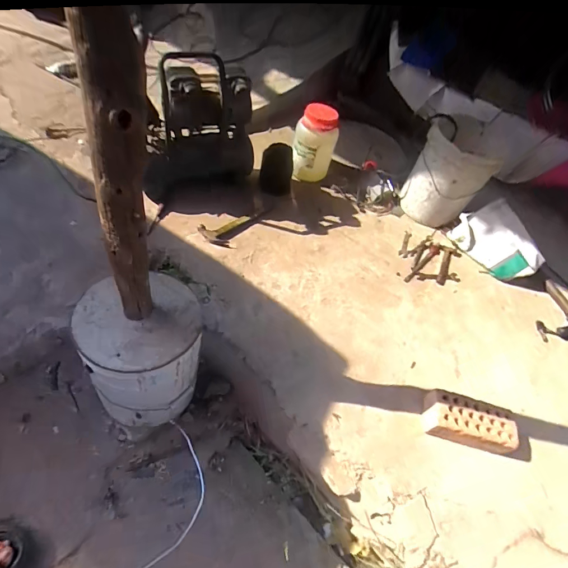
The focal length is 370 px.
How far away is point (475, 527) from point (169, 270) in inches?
44.54

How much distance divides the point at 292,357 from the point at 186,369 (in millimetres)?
353

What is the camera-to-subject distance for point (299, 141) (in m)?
1.484

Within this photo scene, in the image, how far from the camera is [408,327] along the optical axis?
124.1 centimetres

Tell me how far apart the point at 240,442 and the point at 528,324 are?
109.4 cm

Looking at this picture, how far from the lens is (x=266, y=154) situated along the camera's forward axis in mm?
1519

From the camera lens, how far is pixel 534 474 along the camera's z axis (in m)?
1.034

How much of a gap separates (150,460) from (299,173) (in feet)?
3.972

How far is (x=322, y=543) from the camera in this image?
0.988 meters

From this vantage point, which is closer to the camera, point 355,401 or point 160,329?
point 160,329

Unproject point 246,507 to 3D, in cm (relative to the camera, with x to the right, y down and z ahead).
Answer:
(-10.3, 62.0, 102.5)

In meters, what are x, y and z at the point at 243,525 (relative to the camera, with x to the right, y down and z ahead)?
(-0.108, 0.651, 0.996)

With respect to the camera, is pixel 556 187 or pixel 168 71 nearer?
pixel 168 71

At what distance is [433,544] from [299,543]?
1.104 ft

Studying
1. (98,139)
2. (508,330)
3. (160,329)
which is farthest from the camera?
(508,330)

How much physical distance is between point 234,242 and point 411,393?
0.794m

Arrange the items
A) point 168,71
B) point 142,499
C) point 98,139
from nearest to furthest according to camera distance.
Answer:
point 98,139 → point 142,499 → point 168,71

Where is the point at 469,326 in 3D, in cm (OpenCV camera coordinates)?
(65.5, 15.1, 130.4)

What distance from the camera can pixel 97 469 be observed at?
39.80 inches

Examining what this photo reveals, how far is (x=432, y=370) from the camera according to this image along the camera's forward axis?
117.5 cm

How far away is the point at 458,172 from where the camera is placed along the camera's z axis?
4.433 ft

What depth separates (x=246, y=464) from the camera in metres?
1.091

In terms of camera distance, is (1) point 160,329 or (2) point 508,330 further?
(2) point 508,330
